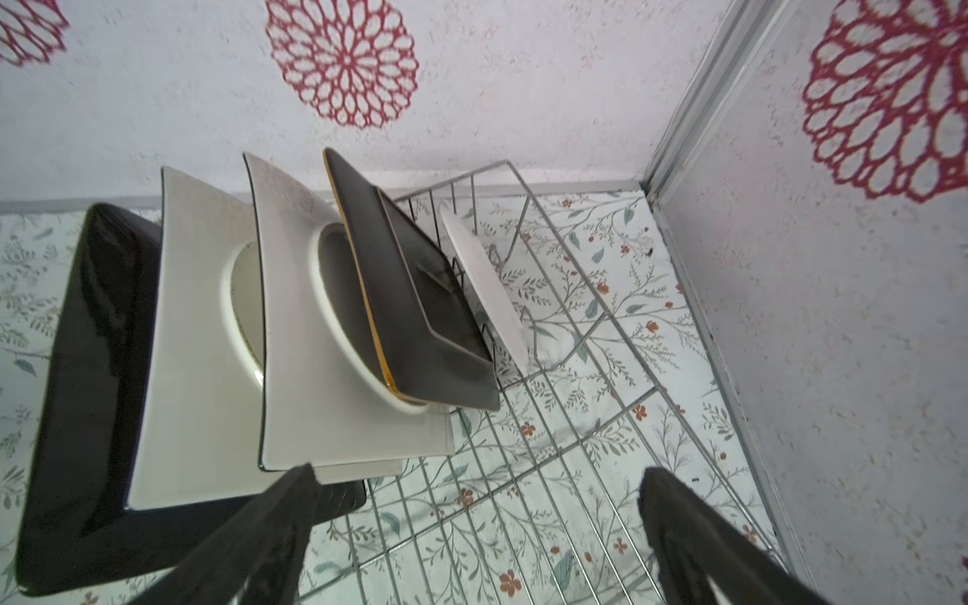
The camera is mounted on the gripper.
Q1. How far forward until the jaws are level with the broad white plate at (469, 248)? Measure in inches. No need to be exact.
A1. 8 in.

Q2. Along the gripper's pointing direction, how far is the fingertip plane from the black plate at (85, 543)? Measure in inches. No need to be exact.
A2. 1 in.

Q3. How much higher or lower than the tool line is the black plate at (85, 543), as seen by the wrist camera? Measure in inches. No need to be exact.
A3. 3 in down.

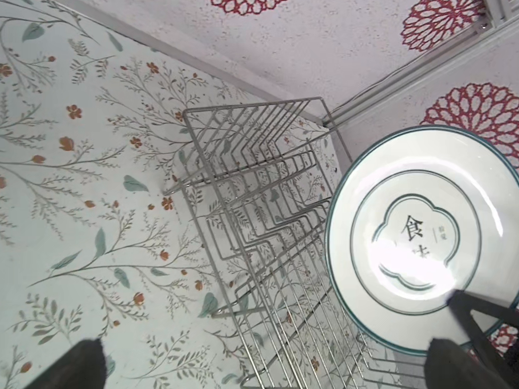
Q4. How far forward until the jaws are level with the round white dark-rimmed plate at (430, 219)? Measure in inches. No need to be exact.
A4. 7 in.

